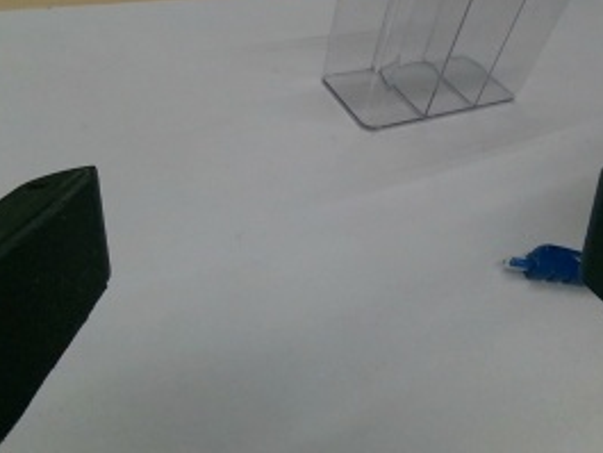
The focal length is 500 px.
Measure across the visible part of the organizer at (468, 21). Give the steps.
Real size: about 13.2 cm
Edge pixels: (334, 18), (553, 23)
Size in the image = sqrt((553 - 334)^2 + (23 - 18)^2) = 219 px
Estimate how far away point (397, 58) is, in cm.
26.0
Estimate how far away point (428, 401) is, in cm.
17.7
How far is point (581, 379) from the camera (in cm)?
19.2
